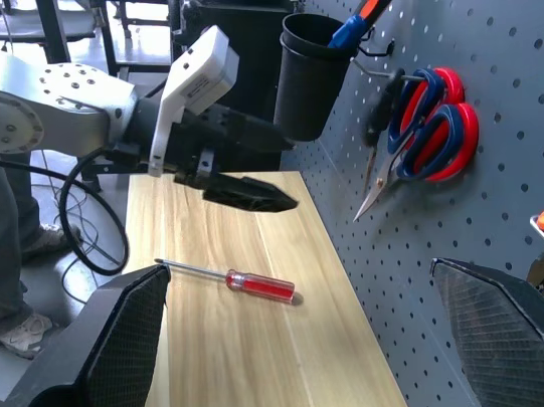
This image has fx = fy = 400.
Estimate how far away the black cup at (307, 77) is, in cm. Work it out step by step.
Actual span ≈ 6.9 cm
Endpoints: (279, 75), (343, 80)
Span in pixels = √((343 - 279)² + (80 - 75)²) = 64 px
Distance from the camera = focal length · actual span / span in pixels = 400 · 6.9 / 64 = 43.1 cm
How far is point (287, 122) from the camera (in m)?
0.468
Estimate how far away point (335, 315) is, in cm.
47.7
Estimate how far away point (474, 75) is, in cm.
28.9
